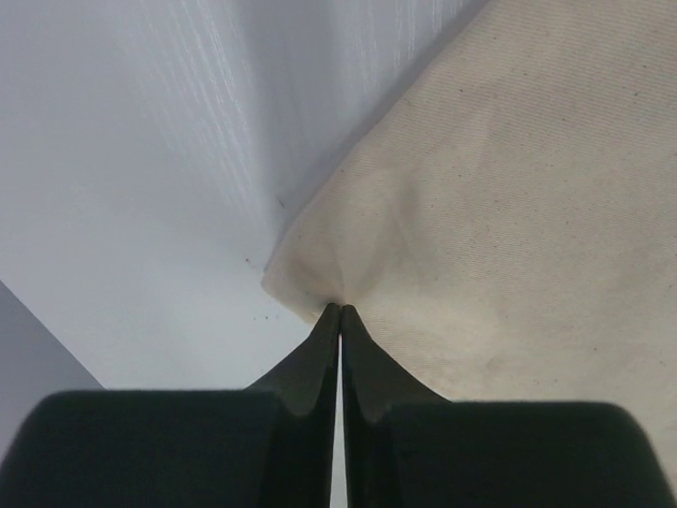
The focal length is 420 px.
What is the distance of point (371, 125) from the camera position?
110 mm

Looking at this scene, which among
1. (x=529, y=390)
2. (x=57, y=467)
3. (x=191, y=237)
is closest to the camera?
(x=57, y=467)

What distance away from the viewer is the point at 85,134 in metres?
0.125

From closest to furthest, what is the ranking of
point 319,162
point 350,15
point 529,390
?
point 350,15 < point 319,162 < point 529,390

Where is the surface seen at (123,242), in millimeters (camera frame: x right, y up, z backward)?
(-79, 4, -154)

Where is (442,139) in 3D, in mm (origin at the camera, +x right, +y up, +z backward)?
(27, 30, -109)

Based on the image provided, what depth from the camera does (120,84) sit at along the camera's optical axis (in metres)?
0.112

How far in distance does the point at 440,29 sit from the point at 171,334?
0.166 m

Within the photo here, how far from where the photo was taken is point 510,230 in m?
0.126

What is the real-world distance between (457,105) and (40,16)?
0.104m

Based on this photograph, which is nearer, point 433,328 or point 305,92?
point 305,92

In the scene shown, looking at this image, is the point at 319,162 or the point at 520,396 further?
the point at 520,396

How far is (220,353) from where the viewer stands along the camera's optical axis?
0.198 m

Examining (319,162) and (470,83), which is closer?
(470,83)

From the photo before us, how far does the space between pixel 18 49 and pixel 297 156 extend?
0.251ft

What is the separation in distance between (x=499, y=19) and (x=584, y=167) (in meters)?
0.045

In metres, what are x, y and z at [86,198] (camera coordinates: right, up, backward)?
(-0.085, 0.019, -0.142)

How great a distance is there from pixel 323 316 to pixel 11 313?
17.8 centimetres

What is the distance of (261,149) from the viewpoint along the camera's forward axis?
119 mm

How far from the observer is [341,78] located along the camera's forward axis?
103 mm

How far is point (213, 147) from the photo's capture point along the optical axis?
121mm

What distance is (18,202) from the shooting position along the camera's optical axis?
0.148m

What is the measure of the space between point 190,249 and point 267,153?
0.053 meters
